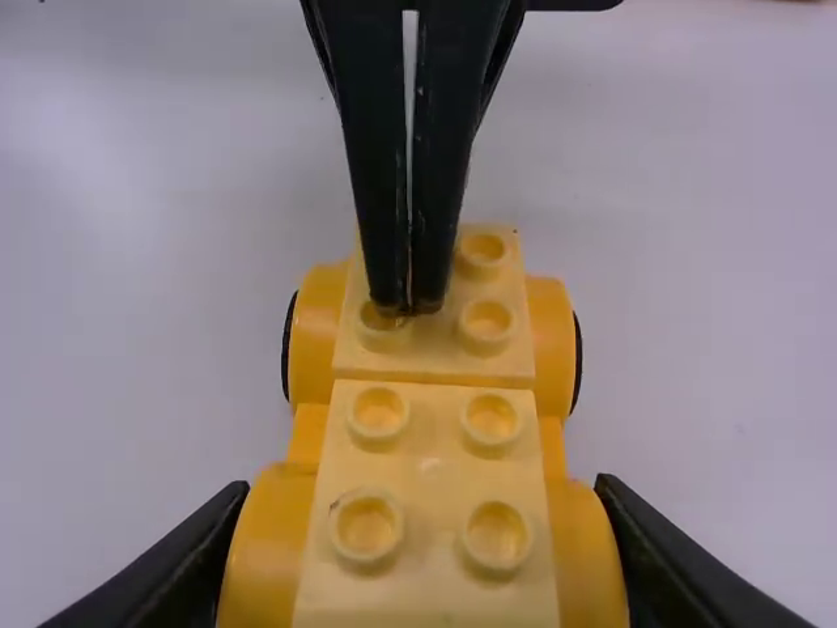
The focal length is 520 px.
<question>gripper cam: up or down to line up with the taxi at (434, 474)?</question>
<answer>Nudge it up.</answer>
